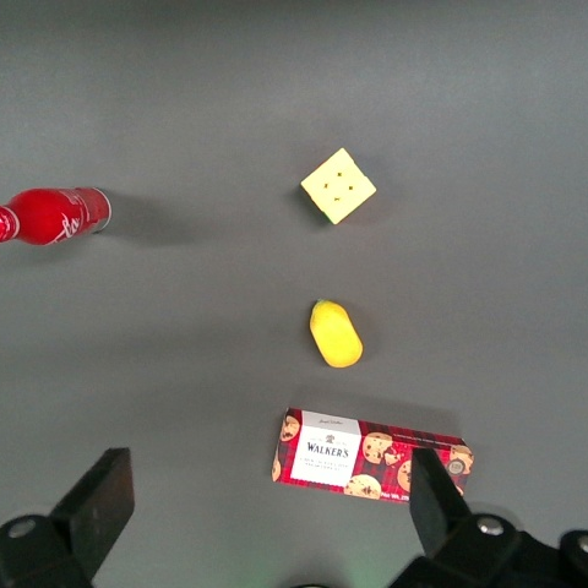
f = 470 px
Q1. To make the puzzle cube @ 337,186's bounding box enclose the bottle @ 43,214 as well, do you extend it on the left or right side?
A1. left

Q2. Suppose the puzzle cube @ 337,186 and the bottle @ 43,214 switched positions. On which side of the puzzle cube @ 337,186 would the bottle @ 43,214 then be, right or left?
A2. right

